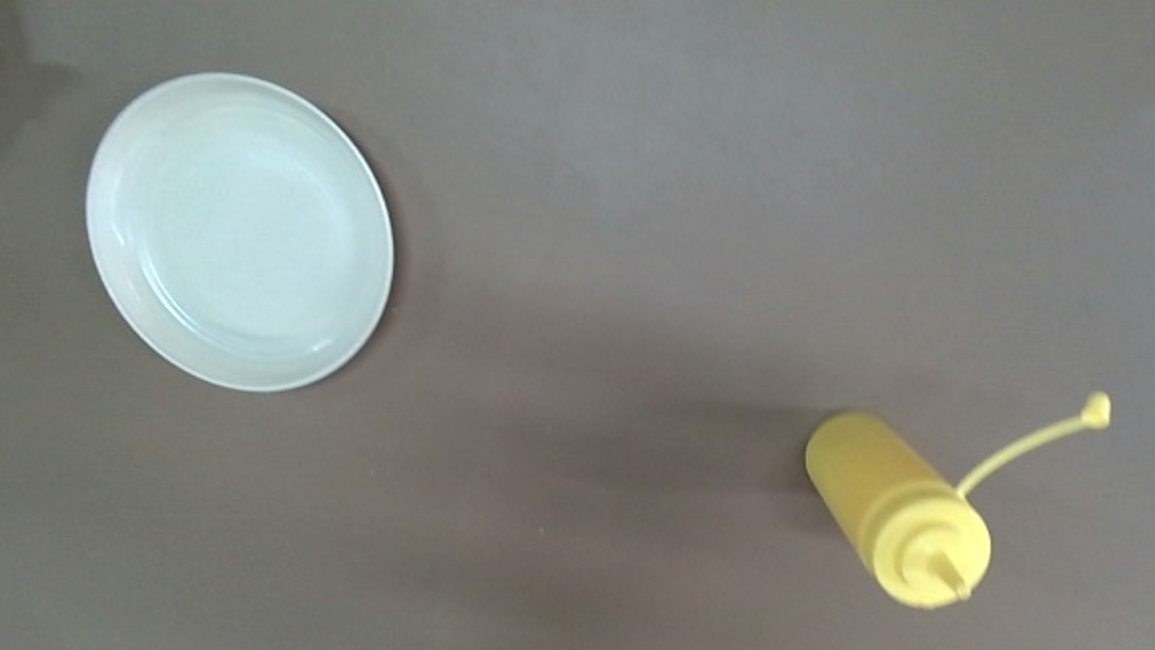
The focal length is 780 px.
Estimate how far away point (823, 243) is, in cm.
51.4
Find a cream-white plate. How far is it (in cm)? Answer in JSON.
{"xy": [233, 205], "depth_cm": 51.2}
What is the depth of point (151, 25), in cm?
48.4
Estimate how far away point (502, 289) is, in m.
0.528
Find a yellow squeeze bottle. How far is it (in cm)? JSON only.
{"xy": [911, 524], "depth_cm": 38.9}
